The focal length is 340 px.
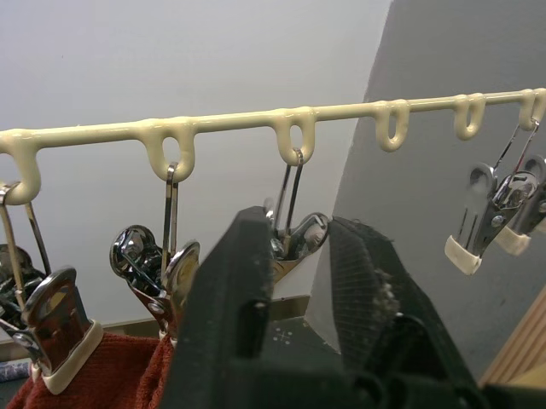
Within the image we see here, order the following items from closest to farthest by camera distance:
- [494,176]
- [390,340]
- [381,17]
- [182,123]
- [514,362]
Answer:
[390,340] → [182,123] → [494,176] → [514,362] → [381,17]

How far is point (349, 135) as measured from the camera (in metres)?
0.948

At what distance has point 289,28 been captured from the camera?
29.51 inches

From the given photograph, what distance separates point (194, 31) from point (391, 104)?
0.643 meters

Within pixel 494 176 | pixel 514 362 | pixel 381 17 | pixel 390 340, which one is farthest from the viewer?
pixel 381 17

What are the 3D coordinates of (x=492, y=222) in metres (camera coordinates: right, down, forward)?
(0.129, 0.011, 0.196)

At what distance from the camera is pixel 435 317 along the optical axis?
0.067m

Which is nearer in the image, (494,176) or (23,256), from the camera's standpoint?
(23,256)

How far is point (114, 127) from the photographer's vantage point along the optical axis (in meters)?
0.119

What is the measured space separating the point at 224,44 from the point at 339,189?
0.520 meters

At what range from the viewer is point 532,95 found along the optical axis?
0.180 meters

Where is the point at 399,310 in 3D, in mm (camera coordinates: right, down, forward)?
(25, 21, 66)

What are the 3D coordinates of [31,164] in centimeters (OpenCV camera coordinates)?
(-8.7, -1.4, 11.9)

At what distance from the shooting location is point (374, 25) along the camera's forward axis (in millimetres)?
838

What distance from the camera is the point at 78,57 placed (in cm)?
62.4

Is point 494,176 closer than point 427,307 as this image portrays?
No

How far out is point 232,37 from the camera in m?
0.710

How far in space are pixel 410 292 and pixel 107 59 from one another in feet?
2.411

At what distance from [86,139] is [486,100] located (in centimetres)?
18.7

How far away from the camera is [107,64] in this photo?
0.647 meters

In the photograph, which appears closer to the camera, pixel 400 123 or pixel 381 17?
pixel 400 123

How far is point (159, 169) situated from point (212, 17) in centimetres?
66.2

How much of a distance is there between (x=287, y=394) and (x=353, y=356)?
2.9 centimetres
